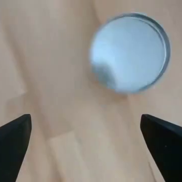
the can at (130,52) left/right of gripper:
right
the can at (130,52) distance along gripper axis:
5 centimetres
